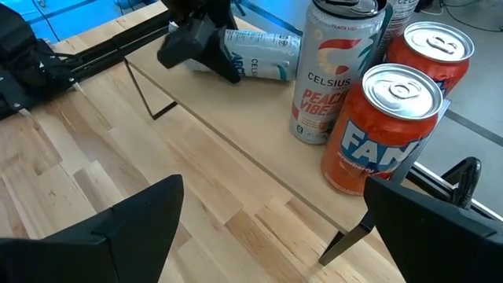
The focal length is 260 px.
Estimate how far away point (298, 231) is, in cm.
38.5
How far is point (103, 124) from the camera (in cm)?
50.2
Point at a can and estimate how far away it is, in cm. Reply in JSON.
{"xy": [387, 120], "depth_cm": 17.1}
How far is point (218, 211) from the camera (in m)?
0.404
